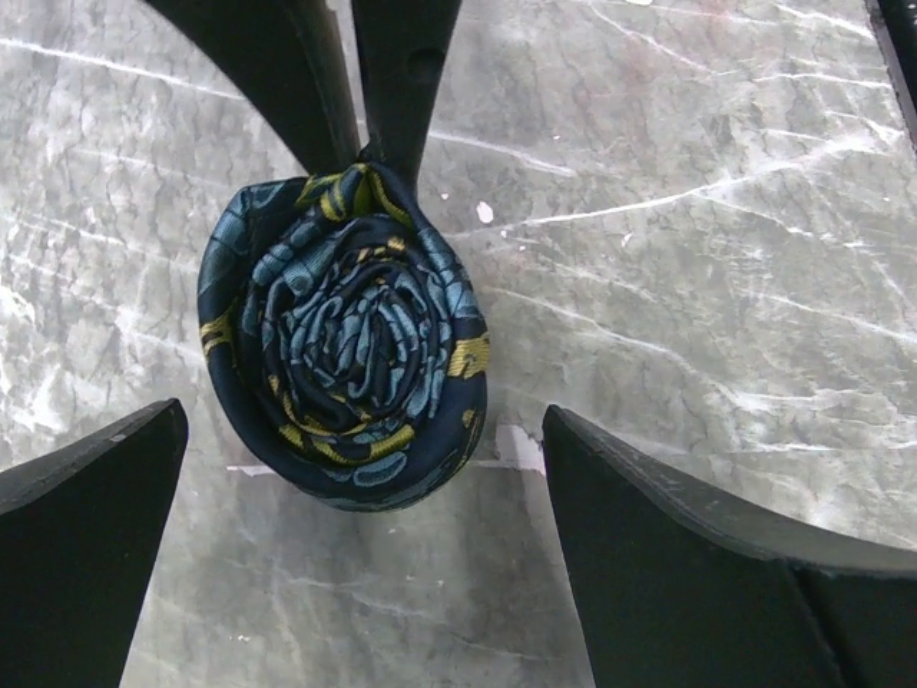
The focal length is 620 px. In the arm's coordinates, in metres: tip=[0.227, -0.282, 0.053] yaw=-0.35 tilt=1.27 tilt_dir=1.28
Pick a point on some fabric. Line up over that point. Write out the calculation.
Fabric: at (341, 318)
Spot straight below the gripper: (362, 420)
Error right in the image: about -0.003 m
Error up in the image: about 0.022 m
Image right, in the arm's axes = (cos(yaw), sin(yaw)) = (cos(-0.35), sin(-0.35)) = (0.939, -0.343)
Image up, in the arm's axes = (-sin(yaw), cos(yaw)) = (0.343, 0.939)
Move = error right * image right + error up * image up = -0.003 * (0.939, -0.343) + 0.022 * (0.343, 0.939) = (0.005, 0.022) m
Goal = tip + move = (0.227, -0.282) + (0.005, 0.022) = (0.232, -0.260) m
Length of the move = sqrt(0.005^2 + 0.022^2) = 0.023 m
Lined up already (within 0.02 m)? 0.023 >= 0.02, so no
